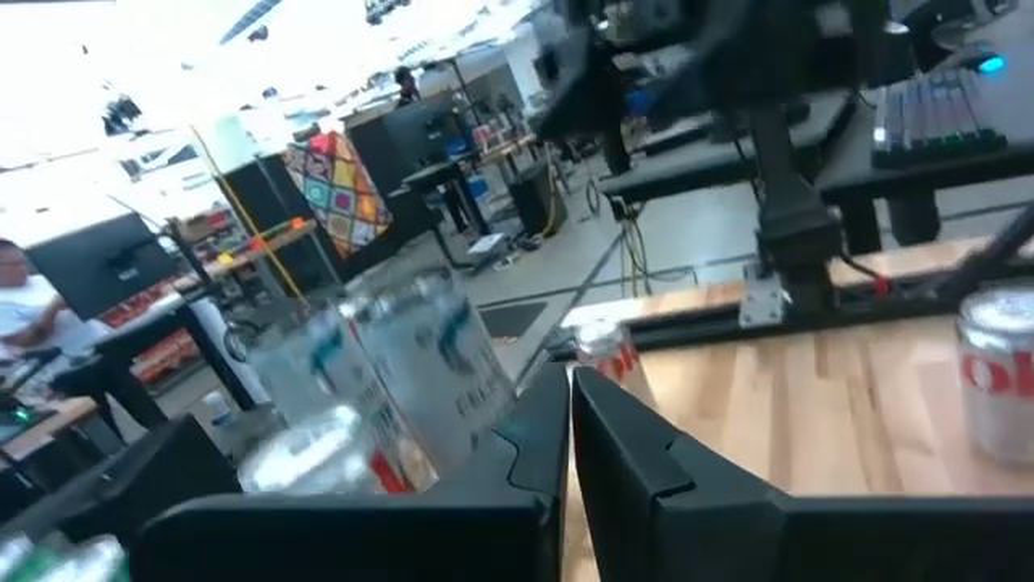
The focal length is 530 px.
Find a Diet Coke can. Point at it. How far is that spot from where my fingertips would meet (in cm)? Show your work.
Where the fingertips would meet: at (570, 387), depth ≈ 11.0 cm
Diet Coke can: at (996, 316), depth ≈ 36.5 cm
Ahead = object depth - fingertip depth = 36.5 - 11.0 = 25.5 cm
Right of the fingertips ≈ 32.5 cm
Down from the fingertips ≈ -0.5 cm
Total distance = sqrt(ahead^2 + right^2 + down^2) = sqrt(25.5^2 + 32.5^2 + (-0.5)^2) = 41.3 cm
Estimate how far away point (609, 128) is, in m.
0.308
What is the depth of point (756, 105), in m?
0.239
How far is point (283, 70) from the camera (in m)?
4.886
